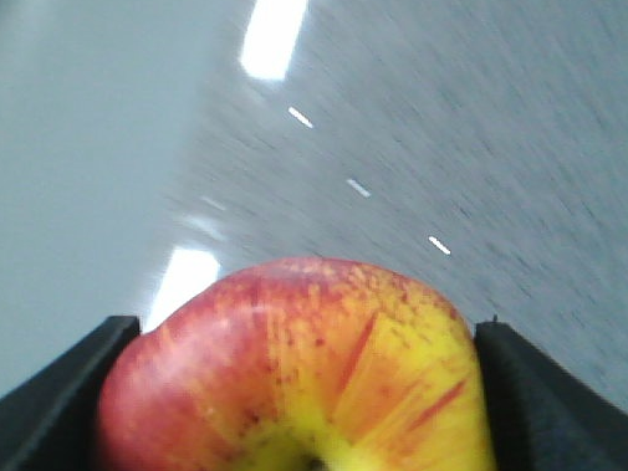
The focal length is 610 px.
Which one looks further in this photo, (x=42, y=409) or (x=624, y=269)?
(x=624, y=269)

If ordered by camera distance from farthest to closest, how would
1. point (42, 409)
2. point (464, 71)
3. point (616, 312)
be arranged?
point (464, 71), point (616, 312), point (42, 409)

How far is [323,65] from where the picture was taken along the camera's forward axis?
386 millimetres

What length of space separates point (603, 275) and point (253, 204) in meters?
0.19

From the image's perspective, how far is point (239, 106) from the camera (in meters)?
0.39

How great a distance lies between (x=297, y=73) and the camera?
15.21 inches

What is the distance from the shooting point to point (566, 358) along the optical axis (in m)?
0.31

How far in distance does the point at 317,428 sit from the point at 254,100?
1.055 ft

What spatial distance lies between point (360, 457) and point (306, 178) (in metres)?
0.28

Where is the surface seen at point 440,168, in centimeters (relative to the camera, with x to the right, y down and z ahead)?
(7.2, -3.8, 35.0)

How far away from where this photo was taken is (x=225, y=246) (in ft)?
1.16

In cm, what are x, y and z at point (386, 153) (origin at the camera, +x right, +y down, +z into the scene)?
(4.2, -4.8, 35.9)

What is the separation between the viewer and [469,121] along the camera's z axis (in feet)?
1.17

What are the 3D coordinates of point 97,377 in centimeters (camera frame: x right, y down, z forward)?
(-3.3, 2.1, 9.4)

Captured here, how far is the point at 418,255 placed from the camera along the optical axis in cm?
33.6

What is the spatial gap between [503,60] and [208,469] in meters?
0.34

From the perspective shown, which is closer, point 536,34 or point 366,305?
point 366,305

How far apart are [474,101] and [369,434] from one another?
12.07 inches

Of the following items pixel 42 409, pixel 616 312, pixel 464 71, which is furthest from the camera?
pixel 464 71

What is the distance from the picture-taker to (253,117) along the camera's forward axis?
38.0 centimetres

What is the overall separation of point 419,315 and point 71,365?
0.05m

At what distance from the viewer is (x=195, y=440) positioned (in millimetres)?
86

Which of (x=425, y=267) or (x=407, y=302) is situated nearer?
(x=407, y=302)
